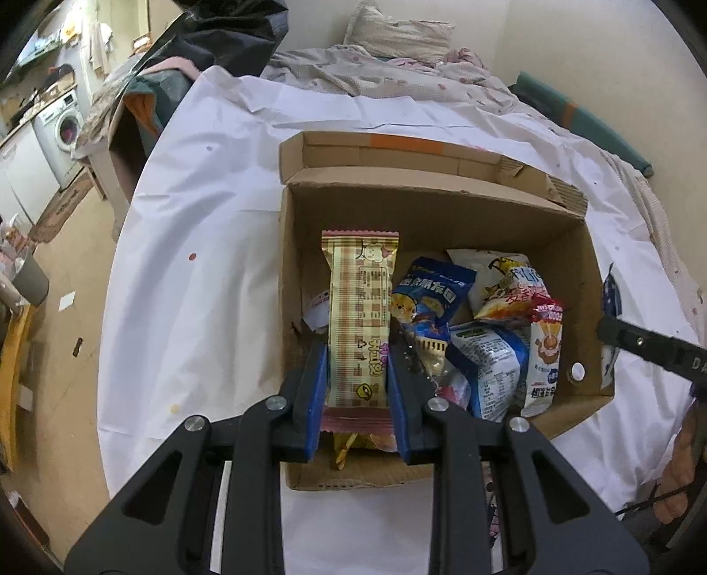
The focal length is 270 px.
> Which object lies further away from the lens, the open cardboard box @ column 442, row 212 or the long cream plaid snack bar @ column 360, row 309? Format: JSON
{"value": "open cardboard box"}
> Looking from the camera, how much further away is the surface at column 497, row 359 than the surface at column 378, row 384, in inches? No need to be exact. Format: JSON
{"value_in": 3}
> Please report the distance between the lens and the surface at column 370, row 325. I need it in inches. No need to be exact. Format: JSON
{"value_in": 5}
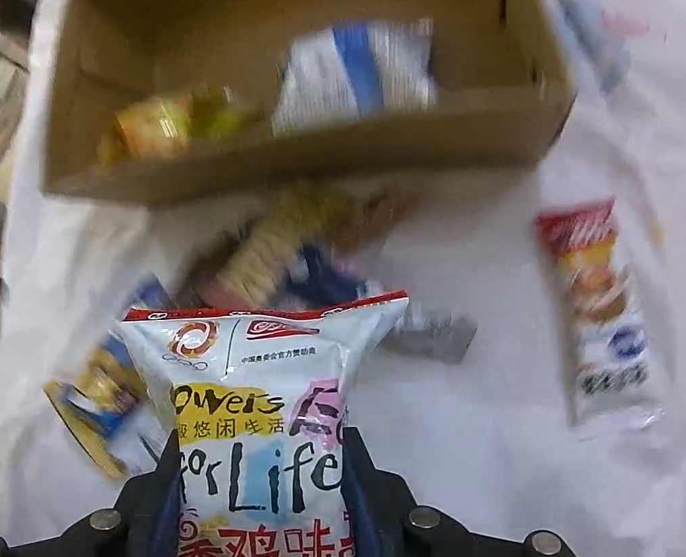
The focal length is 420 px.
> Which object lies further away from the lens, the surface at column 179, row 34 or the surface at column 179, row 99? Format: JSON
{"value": "surface at column 179, row 34"}
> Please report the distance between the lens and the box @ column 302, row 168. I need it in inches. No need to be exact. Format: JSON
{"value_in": 8}
